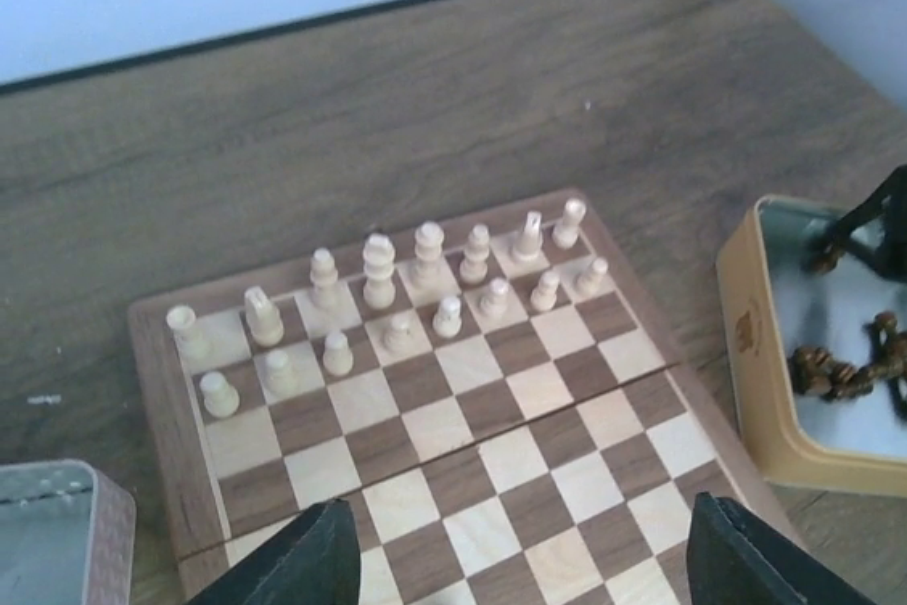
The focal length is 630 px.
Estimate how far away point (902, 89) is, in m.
0.653
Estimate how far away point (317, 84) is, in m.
0.486
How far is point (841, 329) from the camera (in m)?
0.450
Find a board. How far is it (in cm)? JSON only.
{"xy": [520, 464], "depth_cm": 33.2}
